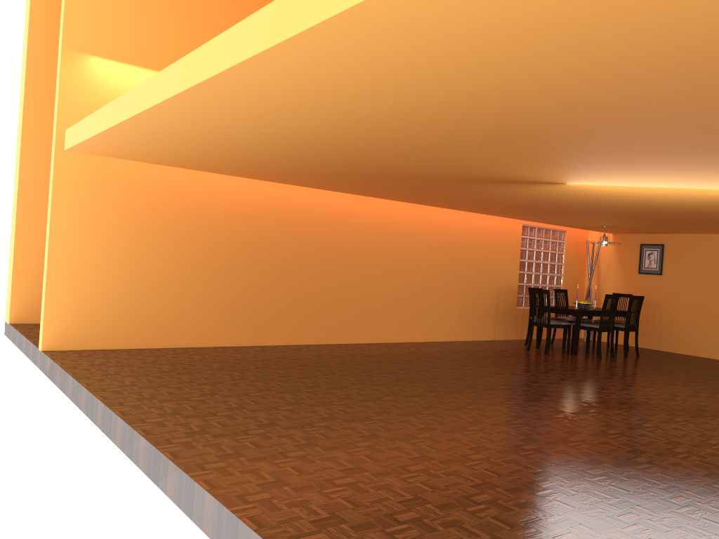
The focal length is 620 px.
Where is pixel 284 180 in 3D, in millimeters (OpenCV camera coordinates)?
(-735, -865, 6063)

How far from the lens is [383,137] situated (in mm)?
3706

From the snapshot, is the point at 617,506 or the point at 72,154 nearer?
the point at 617,506

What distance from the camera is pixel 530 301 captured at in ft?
28.1

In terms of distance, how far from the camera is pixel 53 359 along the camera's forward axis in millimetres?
5087

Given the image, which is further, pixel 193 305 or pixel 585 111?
pixel 193 305

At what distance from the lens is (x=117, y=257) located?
5.80 m

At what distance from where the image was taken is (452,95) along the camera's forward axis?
2.71 m

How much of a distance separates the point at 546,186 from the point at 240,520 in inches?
154

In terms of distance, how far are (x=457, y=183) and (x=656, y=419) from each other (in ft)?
7.94

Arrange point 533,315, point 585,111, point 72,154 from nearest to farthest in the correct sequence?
point 585,111
point 72,154
point 533,315

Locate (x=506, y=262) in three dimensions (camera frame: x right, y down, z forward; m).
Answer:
(2.13, -0.11, 9.02)

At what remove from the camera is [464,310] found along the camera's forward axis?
8556 millimetres

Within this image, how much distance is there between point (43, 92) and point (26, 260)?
76.1 inches

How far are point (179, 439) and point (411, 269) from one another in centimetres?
512

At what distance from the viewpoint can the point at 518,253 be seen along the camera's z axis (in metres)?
9.17

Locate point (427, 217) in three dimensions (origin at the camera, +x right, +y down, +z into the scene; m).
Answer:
(0.89, -0.68, 8.07)

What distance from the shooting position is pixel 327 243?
282 inches

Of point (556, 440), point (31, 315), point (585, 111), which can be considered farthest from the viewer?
point (31, 315)

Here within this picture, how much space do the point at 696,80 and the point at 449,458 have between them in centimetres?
203

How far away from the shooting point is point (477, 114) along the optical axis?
2996 millimetres

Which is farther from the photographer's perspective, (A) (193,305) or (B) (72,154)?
(A) (193,305)

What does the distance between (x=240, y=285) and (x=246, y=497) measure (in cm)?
423
